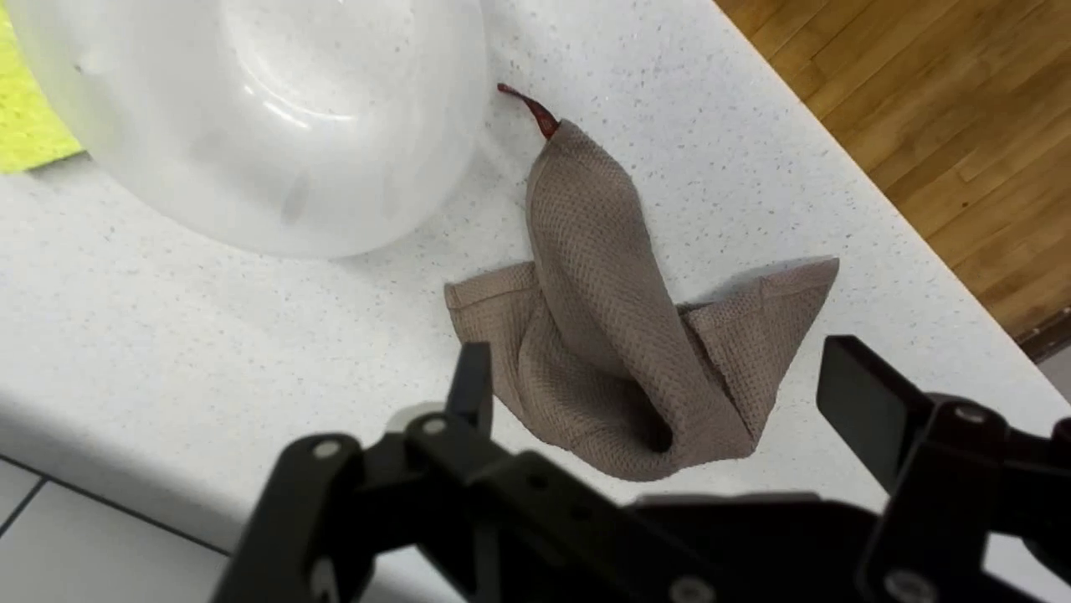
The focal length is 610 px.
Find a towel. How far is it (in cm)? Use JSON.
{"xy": [637, 378], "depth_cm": 32.0}
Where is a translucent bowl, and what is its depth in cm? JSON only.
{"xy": [277, 114], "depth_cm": 35.6}
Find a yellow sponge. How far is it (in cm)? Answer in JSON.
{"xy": [38, 141], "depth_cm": 35.4}
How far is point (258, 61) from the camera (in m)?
0.346
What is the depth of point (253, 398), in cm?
49.2
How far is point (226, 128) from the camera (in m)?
0.336
